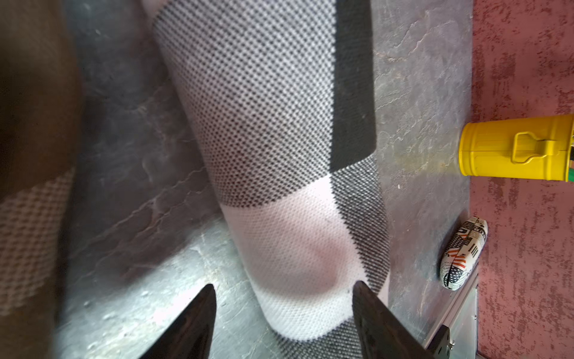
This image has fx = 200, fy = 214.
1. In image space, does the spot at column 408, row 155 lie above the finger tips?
yes
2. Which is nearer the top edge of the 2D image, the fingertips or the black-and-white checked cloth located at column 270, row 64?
the black-and-white checked cloth located at column 270, row 64
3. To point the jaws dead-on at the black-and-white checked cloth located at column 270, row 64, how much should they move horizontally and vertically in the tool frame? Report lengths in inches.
left by 0.2 and up by 3.5
